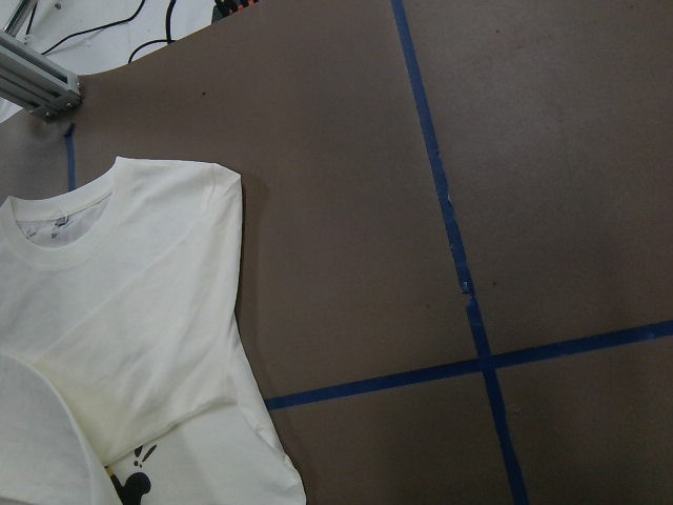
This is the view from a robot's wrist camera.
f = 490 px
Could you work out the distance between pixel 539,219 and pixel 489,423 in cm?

15.8

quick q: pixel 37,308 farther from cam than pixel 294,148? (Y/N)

Y

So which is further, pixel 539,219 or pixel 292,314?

pixel 292,314

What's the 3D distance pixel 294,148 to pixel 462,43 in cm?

17.5

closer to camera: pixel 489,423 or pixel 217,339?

pixel 489,423

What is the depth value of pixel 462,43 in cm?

42.3

